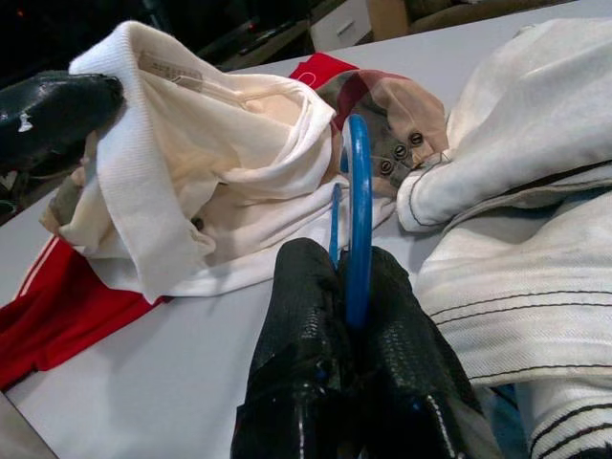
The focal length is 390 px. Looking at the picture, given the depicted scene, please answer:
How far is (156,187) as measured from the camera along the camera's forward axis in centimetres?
20.0

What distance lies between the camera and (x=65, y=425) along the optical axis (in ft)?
0.837

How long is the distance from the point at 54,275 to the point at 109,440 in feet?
0.492

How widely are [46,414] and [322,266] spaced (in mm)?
295

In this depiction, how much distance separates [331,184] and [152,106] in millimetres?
138

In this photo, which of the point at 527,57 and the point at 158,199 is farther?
the point at 527,57

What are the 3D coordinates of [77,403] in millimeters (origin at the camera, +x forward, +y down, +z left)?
(266, 123, 157)

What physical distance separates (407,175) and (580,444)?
0.646ft

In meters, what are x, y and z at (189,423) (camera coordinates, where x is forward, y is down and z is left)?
(0.222, 0.115, 0.067)

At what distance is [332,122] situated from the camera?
0.288 metres

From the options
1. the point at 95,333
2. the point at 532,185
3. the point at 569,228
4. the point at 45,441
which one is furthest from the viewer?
the point at 95,333

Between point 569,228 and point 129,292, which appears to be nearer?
point 569,228

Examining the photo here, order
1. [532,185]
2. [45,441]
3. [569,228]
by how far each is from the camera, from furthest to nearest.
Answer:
[45,441] → [532,185] → [569,228]

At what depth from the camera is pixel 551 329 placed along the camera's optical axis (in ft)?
0.407

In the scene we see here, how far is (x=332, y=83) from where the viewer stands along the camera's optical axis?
296 millimetres

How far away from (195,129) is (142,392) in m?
0.174

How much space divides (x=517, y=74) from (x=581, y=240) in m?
0.201

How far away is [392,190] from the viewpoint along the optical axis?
28.2 centimetres

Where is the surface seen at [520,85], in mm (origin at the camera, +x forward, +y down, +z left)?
(239, -86, -134)

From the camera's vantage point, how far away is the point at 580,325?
0.122m

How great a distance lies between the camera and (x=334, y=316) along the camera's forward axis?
0.212 ft

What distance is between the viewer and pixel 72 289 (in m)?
0.317

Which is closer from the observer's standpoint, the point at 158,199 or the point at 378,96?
the point at 158,199
